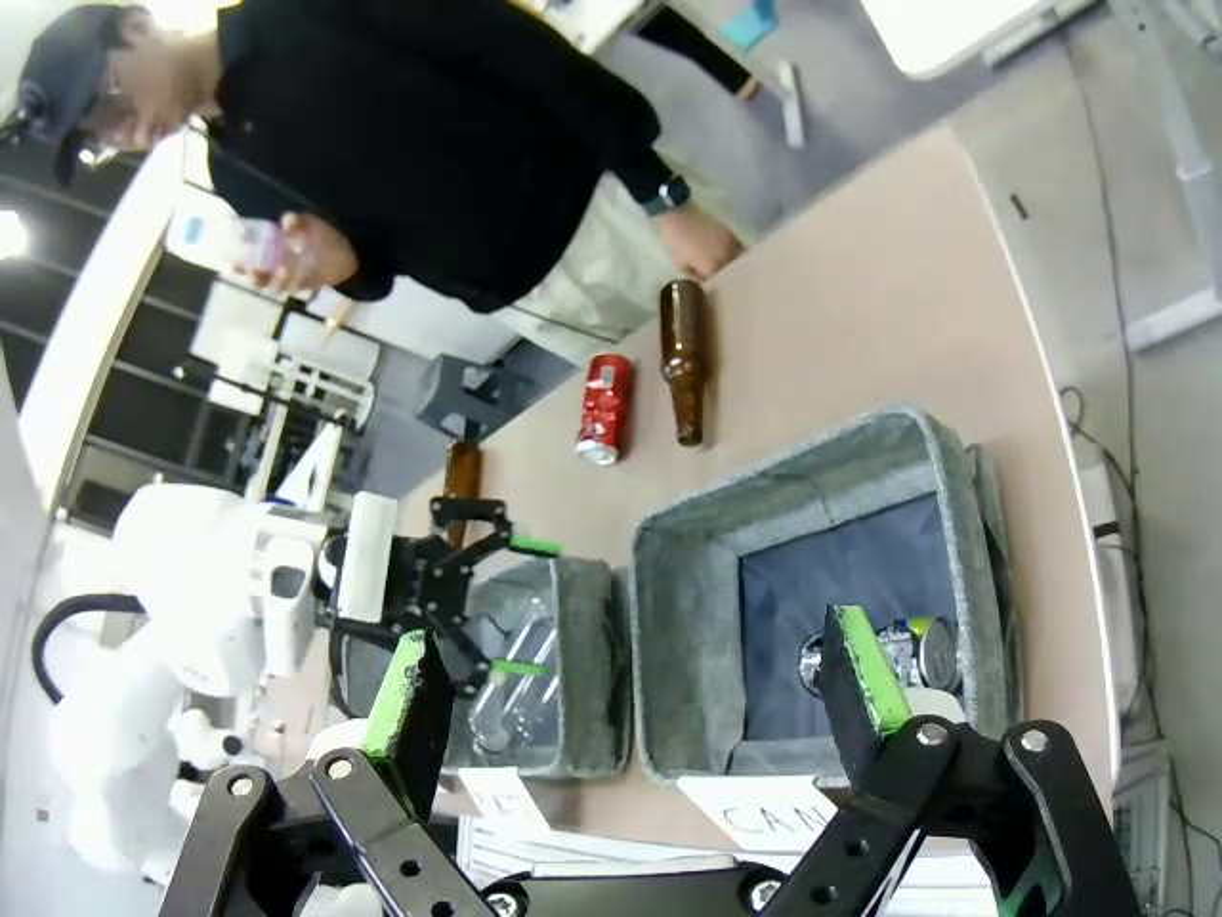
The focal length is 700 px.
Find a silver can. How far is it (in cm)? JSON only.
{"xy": [934, 652], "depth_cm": 39.4}
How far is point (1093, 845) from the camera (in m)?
0.065
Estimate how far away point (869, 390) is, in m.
0.553
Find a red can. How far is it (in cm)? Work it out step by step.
Location: (608, 405)
Endpoints: (599, 463), (613, 355)
Apparent size = sqrt((613 - 599)^2 + (463 - 355)^2) = 109 px
Real size ≈ 13.0 cm
Distance = focal length * real size / apparent size = 700 * 13.0 / 109 = 83.5 cm
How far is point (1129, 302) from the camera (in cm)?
111.1
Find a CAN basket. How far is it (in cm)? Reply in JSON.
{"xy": [688, 612], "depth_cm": 59.2}
